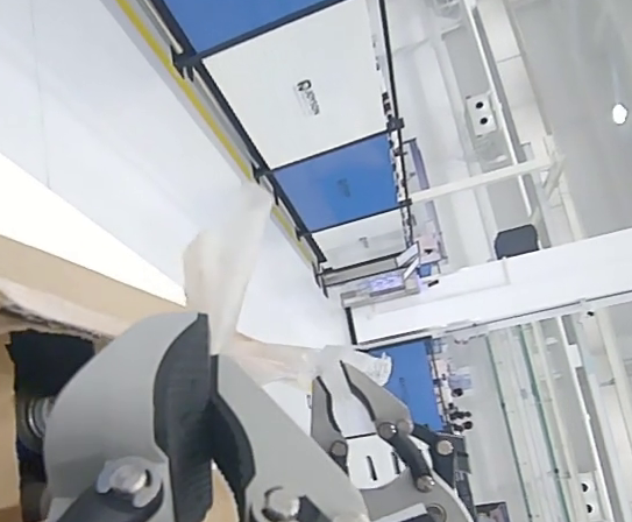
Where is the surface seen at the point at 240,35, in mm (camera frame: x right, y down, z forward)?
(-401, -1162, 3066)

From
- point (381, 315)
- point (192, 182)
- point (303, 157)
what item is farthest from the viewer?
point (381, 315)

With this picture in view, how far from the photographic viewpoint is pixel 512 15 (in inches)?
275.91

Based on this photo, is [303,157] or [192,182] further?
[303,157]

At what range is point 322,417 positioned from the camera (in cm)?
32.6

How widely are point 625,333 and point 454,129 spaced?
2956 mm

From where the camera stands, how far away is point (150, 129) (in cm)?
254.0

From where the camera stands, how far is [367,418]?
1.065 feet

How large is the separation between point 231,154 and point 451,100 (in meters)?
3.50

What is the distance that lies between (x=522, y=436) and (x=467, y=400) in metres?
0.75

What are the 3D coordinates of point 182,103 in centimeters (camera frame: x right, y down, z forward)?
(-71.3, -84.5, 305.6)

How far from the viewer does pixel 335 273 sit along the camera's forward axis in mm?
6049

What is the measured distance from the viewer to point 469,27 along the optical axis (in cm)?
649.1

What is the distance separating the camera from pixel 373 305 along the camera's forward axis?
21.886ft

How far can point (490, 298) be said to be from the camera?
6205 mm

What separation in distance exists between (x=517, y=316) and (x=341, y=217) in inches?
89.07

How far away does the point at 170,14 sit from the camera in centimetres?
284.4

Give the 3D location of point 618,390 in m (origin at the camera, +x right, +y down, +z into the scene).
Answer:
(3.340, 1.462, 6.640)

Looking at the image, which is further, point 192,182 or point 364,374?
point 192,182

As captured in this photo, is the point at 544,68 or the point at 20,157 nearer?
the point at 20,157

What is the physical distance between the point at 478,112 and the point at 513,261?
5.479ft

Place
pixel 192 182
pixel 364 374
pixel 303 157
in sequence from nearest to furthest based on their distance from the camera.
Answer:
1. pixel 364 374
2. pixel 192 182
3. pixel 303 157

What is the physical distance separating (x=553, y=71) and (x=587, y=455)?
4.30 metres
